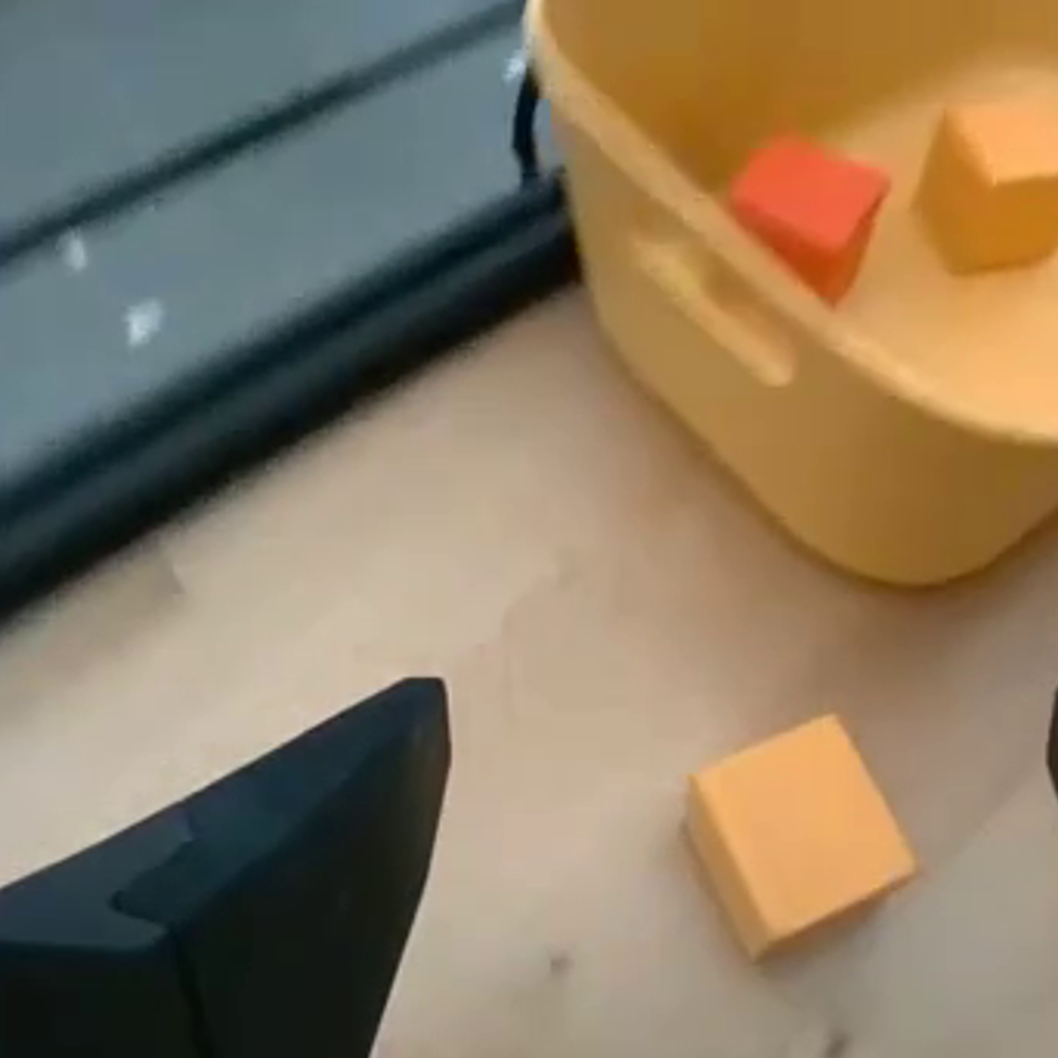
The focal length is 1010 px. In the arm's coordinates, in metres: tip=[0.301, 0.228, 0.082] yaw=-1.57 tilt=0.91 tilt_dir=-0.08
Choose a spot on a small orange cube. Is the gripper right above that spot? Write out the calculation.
Small orange cube: at (802, 833)
Going straight down, the gripper lands at: (670, 925)
Error right in the picture ≈ 0.019 m
Error up in the picture ≈ 0.009 m
Picture right, in the arm's axes = (cos(yaw), sin(yaw)) = (cos(-1.57), sin(-1.57)) = (0.001, -1.000)
Picture up, in the arm's axes = (-sin(yaw), cos(yaw)) = (1.000, 0.001)
Move = error right * picture right + error up * picture up = 0.019 * (0.001, -1.000) + 0.009 * (1.000, 0.001) = (0.009, -0.019) m
New position = tip + move = (0.301, 0.228) + (0.009, -0.019) = (0.310, 0.209) m
Distance to move = sqrt(0.009^2 + (-0.019)^2) = 0.021 m
Lined up (within 0.02 m)? 0.021 >= 0.02, so no
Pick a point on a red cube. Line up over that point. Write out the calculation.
Red cube: at (812, 211)
Going straight down, the gripper lands at: (670, 925)
Error right in the picture ≈ 0.030 m
Error up in the picture ≈ 0.150 m
Picture right, in the arm's axes = (cos(yaw), sin(yaw)) = (cos(-1.57), sin(-1.57)) = (0.001, -1.000)
Picture up, in the arm's axes = (-sin(yaw), cos(yaw)) = (1.000, 0.001)
Move = error right * picture right + error up * picture up = 0.030 * (0.001, -1.000) + 0.150 * (1.000, 0.001) = (0.150, -0.030) m
New position = tip + move = (0.301, 0.228) + (0.150, -0.030) = (0.451, 0.198) m
Distance to move = sqrt(0.150^2 + (-0.030)^2) = 0.153 m
Lined up already (within 0.02 m)? 0.153 >= 0.02, so no
